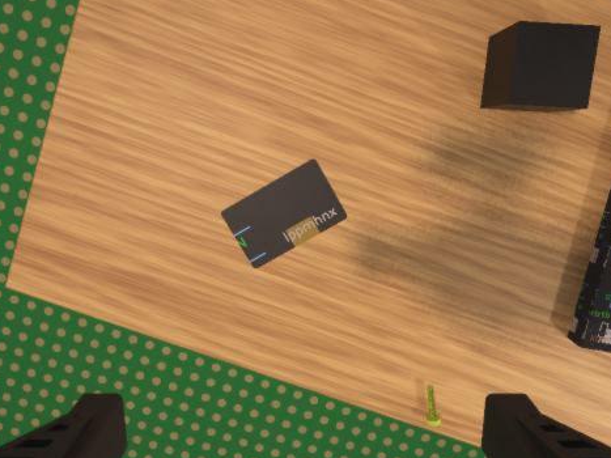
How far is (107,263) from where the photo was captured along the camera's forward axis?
1.273 ft

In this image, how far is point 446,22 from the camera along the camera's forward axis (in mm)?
355

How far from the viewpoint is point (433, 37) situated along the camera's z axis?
0.357 meters

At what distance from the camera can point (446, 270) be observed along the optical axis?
391mm

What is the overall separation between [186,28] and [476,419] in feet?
1.288

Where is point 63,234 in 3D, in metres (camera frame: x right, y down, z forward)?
(-0.193, 0.005, 0.383)

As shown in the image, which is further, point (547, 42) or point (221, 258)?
point (221, 258)

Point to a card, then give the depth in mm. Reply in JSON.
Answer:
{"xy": [284, 213], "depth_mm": 380}

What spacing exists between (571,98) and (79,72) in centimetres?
34.7

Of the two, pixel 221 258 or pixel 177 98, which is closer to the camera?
pixel 177 98

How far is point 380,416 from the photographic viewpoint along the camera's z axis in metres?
1.399

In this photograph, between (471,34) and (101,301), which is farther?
(101,301)

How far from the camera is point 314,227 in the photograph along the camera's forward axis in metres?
0.382

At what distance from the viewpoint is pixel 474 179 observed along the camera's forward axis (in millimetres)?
377

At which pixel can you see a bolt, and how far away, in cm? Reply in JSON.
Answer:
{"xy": [432, 415], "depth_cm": 40.6}

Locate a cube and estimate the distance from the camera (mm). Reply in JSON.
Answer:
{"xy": [541, 67], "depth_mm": 312}

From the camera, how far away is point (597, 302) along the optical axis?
37.7cm

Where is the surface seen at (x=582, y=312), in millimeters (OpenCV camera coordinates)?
(219, 65, 388)

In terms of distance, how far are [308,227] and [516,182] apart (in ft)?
0.540

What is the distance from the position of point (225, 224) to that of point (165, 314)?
9.1 centimetres
